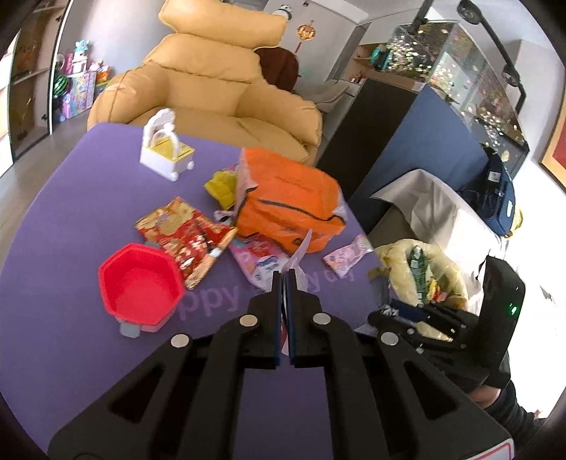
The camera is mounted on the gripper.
farthest of the spot at (285, 377) and the spot at (383, 252): the spot at (383, 252)
the spot at (458, 225) depth value: 49.1 cm
farther of the spot at (443, 257) and the spot at (393, 330): the spot at (443, 257)
range to the spot at (195, 193): 27.2 cm
Euclidean the spot at (285, 377)–the spot at (458, 225): 63.7 cm
range to the spot at (202, 217): 21.0 cm
